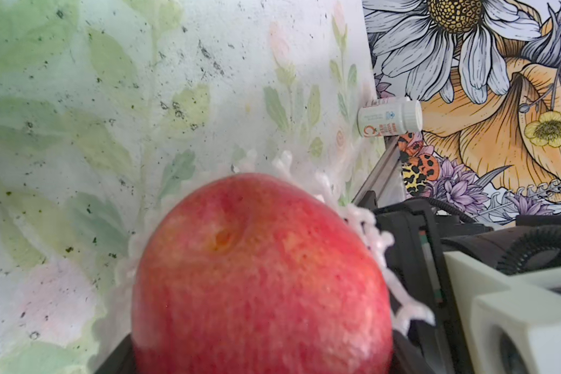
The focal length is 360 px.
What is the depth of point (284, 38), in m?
0.368
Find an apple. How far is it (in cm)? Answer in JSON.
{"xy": [262, 338], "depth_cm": 7.1}
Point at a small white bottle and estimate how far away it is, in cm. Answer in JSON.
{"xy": [391, 117], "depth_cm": 50.1}
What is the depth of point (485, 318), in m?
0.110
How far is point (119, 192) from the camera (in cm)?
19.9
